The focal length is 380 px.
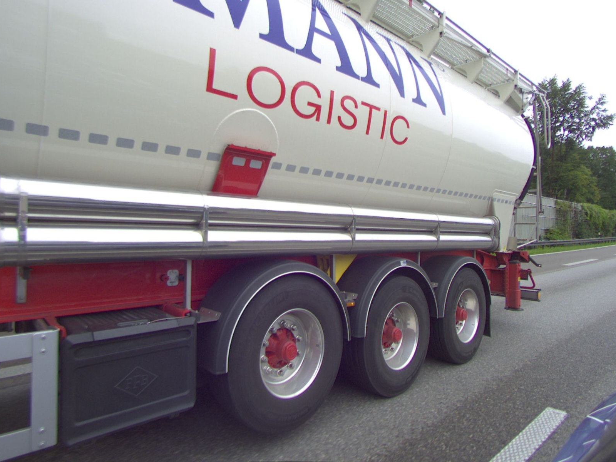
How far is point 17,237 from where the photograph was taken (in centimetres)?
194

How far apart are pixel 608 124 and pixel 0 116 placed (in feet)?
251

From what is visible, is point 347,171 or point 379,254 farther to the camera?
point 379,254

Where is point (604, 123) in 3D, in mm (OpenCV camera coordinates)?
(44327, -15545, 58979)

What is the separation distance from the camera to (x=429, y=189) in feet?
13.5

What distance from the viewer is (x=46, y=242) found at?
6.71 ft

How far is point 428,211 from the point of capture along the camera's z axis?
4.16m

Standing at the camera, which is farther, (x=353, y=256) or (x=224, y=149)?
(x=353, y=256)

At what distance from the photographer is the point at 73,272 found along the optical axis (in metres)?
2.14

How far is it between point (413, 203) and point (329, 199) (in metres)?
1.21

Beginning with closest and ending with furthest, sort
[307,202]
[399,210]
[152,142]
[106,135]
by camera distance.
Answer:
[106,135], [152,142], [307,202], [399,210]

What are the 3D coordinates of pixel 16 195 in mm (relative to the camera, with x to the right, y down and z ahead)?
(-1454, -169, 1846)

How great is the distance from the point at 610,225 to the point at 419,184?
59618 mm

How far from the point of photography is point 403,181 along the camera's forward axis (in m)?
3.73

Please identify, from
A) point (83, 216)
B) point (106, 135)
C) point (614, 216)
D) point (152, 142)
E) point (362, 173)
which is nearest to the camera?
point (106, 135)

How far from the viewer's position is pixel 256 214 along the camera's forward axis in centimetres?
245

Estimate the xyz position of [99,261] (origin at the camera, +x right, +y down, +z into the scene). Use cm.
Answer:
(-124, 18, 223)

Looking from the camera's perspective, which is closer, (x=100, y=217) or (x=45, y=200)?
(x=45, y=200)

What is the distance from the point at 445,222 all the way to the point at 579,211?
47043 millimetres

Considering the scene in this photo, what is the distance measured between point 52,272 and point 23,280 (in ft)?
0.45

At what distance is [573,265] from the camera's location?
1613cm

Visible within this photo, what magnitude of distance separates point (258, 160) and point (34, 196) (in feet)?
4.15

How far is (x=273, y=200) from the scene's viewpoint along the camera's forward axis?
227 centimetres
